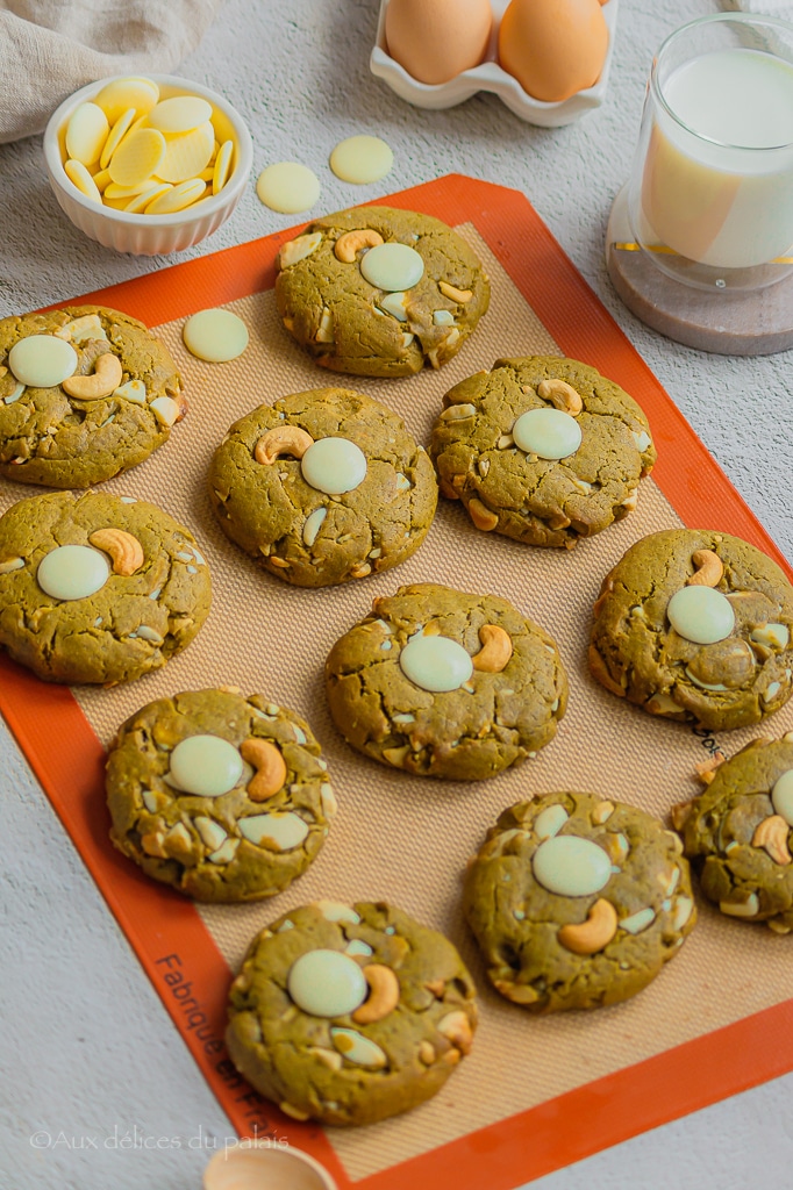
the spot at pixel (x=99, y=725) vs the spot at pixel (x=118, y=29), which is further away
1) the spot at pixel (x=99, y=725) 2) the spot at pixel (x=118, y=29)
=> 2) the spot at pixel (x=118, y=29)
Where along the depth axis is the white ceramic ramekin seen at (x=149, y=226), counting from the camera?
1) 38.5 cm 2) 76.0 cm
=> 2) 76.0 cm
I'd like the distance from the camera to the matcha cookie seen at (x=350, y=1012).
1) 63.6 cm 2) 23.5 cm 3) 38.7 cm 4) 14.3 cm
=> 1) 63.6 cm
